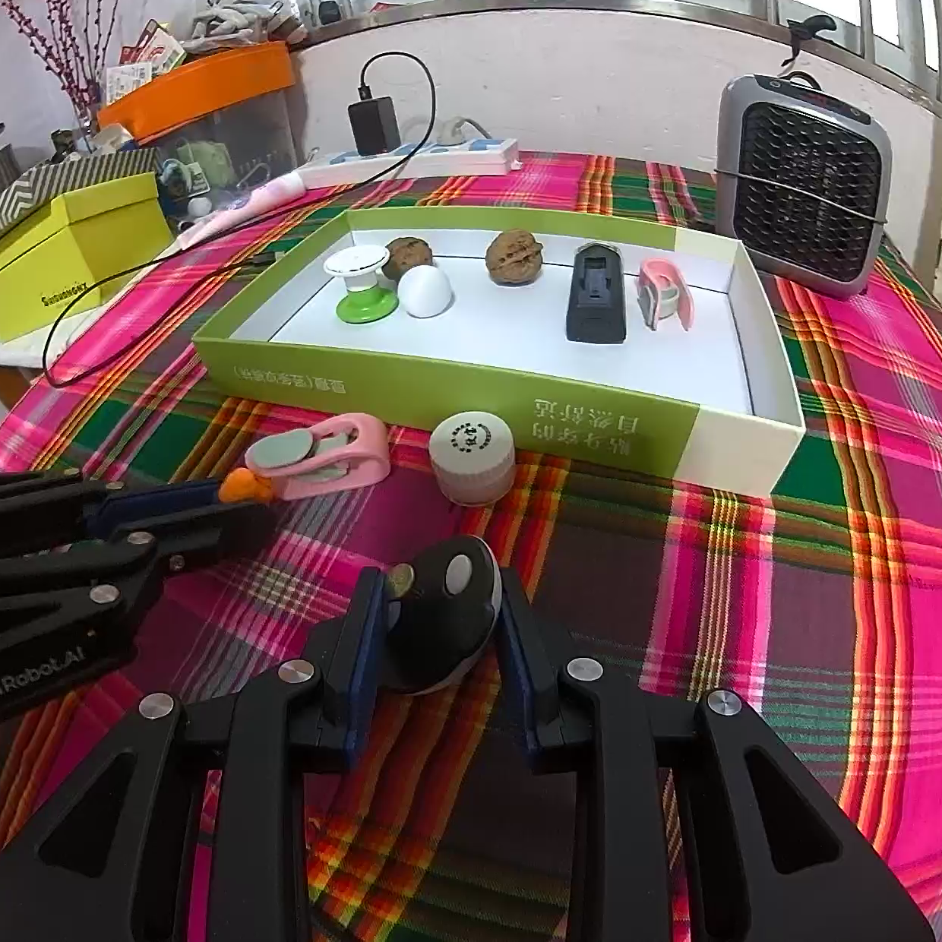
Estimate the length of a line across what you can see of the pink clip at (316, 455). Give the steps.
Actual size: about 2.4 cm
Edge pixels: (311, 427), (325, 494)
Apparent size = sqrt((325 - 311)^2 + (494 - 427)^2) = 68 px
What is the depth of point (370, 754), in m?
0.104
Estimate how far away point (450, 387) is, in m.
0.149
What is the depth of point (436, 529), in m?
0.147
